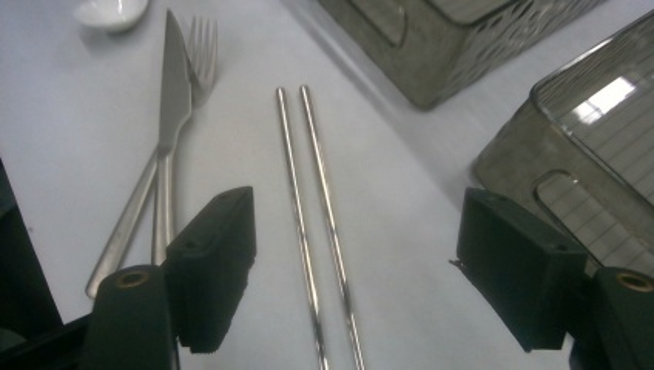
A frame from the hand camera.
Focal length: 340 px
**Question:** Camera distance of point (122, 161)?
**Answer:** About 21.9cm.

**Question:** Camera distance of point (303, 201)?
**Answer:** About 21.1cm.

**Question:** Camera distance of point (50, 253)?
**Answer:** About 19.6cm.

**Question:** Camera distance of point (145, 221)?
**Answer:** About 20.5cm.

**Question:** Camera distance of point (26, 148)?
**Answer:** About 22.1cm.

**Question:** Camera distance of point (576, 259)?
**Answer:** About 6.5cm.

